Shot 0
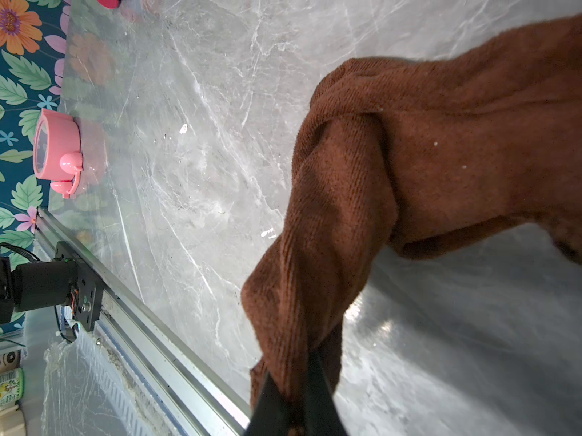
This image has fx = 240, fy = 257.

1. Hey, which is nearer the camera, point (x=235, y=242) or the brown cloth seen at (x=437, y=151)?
brown cloth seen at (x=437, y=151)
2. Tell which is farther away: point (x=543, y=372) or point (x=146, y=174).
point (x=146, y=174)
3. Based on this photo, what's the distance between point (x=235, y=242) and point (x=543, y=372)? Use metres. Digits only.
0.182
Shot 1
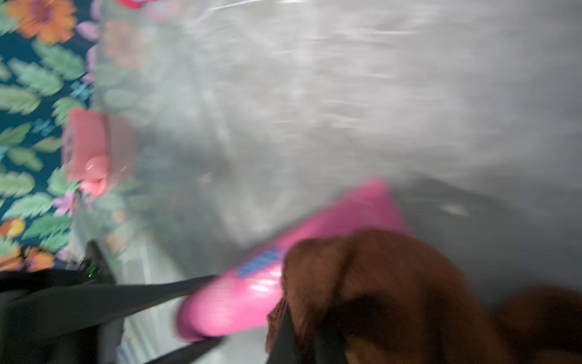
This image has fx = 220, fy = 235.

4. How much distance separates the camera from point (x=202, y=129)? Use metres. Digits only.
0.197
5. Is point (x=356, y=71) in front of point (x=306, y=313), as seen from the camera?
No.
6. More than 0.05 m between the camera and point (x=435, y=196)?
Yes.
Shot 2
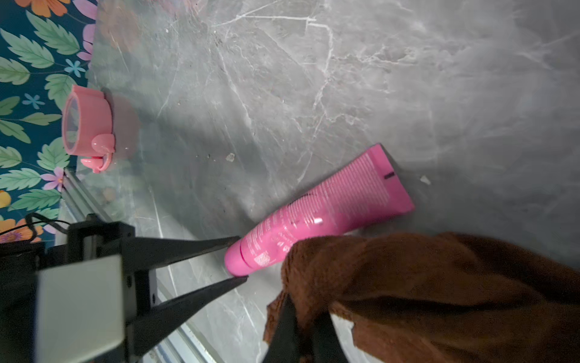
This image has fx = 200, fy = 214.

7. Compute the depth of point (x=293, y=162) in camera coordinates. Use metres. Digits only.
0.175
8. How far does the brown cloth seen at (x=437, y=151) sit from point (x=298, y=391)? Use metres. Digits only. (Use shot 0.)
0.100
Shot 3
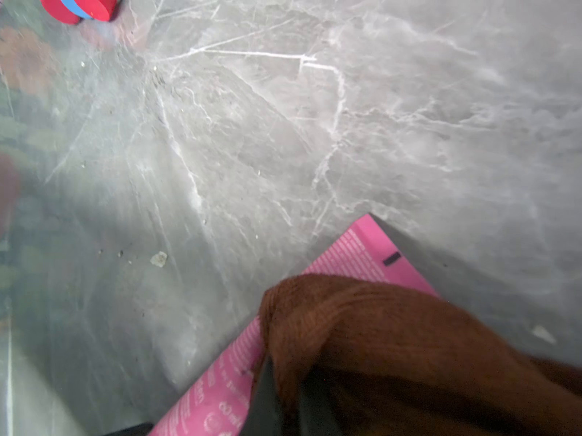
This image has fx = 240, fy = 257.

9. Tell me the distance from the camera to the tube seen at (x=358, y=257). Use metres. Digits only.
0.099
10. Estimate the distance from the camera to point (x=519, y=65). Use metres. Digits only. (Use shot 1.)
0.071
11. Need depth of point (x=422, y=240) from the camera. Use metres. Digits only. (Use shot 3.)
0.095
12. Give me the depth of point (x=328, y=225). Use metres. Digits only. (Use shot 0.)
0.090
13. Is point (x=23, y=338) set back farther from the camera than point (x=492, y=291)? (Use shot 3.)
Yes.
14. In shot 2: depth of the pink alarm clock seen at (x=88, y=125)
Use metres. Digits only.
0.351
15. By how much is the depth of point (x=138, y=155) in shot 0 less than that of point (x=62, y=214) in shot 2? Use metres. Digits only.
0.228
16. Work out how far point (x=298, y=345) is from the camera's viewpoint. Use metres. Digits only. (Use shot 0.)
0.072
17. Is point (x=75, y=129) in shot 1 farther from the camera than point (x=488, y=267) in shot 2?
Yes.
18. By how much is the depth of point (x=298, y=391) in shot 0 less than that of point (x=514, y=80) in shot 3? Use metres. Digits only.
0.023
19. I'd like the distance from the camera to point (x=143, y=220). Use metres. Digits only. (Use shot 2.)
0.310
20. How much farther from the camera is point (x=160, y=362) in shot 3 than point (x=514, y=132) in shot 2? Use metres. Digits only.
0.022
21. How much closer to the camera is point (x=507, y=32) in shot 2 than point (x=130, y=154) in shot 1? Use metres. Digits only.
0.211
